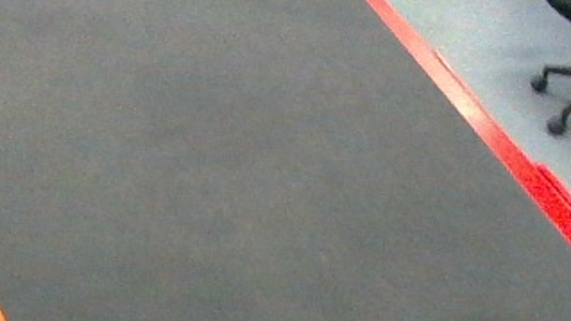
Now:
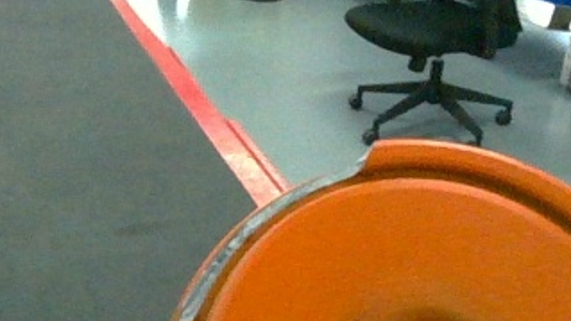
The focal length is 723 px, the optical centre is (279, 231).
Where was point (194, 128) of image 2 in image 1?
[498, 172]
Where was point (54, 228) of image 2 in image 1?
[382, 308]
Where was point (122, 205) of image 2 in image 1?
[451, 281]
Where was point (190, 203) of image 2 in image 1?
[530, 287]
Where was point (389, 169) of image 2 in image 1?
moved
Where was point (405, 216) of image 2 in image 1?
out of view
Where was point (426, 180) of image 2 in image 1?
out of view
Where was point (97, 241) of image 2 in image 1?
out of view
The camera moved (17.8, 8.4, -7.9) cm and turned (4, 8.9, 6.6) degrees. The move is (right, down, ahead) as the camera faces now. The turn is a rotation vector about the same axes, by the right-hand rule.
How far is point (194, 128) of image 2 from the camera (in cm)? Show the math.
Same point in image 1: (498, 172)
Lens distortion: small
Without the rotation = (498, 172) rotated by (-4, -8.9, -6.6) degrees = (375, 206)
Parallax in x = 375 - 194 = 181 px
Pixels from centre = 375 - 279 = 96 px
Depth = (focal length · move right - pixels from centre · move ahead) / parallax = (723 · 17.8 - 96 · (-7.9)) / 181 = (12869.4 - (-758.4)) / 181 = 13627.8 / 181 = 75.3 cm
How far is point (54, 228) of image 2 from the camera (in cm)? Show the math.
Same point in image 1: (382, 308)
Lens distortion: small
Without the rotation = (382, 308) rotated by (-4, -8.9, -6.6) degrees = (281, 352)
Parallax in x = 281 - 54 = 227 px
Pixels from centre = 281 - 279 = 2 px
Depth = (focal length · move right - pixels from centre · move ahead) / parallax = (723 · 17.8 - 2 · (-7.9)) / 227 = (12869.4 - (-15.8)) / 227 = 12885.2 / 227 = 56.8 cm
